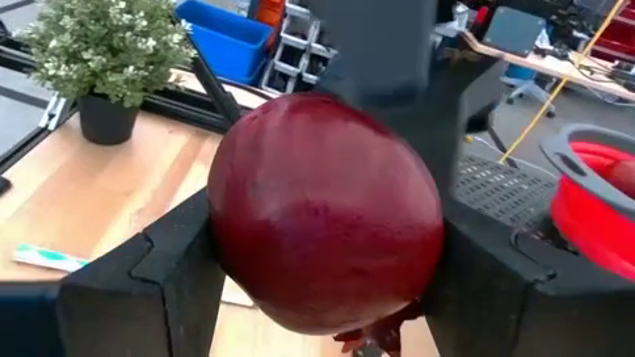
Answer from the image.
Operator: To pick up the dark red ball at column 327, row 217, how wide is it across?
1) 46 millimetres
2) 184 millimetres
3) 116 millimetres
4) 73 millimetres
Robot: 1
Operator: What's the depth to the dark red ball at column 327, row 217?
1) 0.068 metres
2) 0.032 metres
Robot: 1
